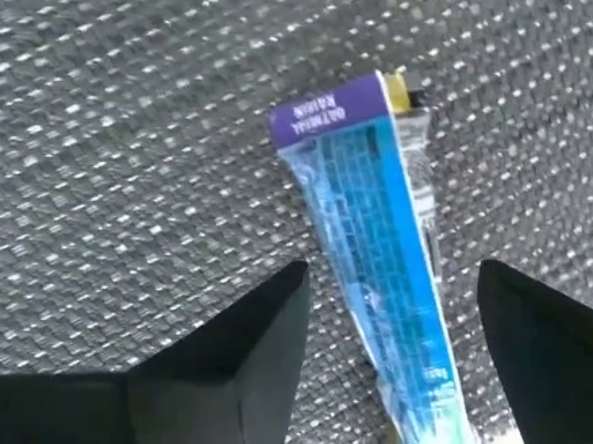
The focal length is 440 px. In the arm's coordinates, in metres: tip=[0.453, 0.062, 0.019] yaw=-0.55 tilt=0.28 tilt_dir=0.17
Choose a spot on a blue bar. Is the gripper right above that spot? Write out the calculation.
Blue bar: at (378, 215)
Spot straight below the gripper: (394, 277)
Gap right in the image ≈ -0.004 m
Gap up in the image ≈ 0.015 m
Image right, in the arm's axes = (cos(yaw), sin(yaw)) = (cos(-0.55), sin(-0.55)) = (0.853, -0.523)
Image up, in the arm's axes = (-sin(yaw), cos(yaw)) = (0.523, 0.853)
Move = gap right · image right + gap up · image up = -0.004 · (0.853, -0.523) + 0.015 · (0.523, 0.853) = (0.004, 0.015) m
Target = tip + move = (0.453, 0.062) + (0.004, 0.015) = (0.457, 0.077) m
Length of the move = √(0.004² + 0.015²) = 0.016 m
Lined up (within 0.02 m)? 0.016 < 0.02, so yes
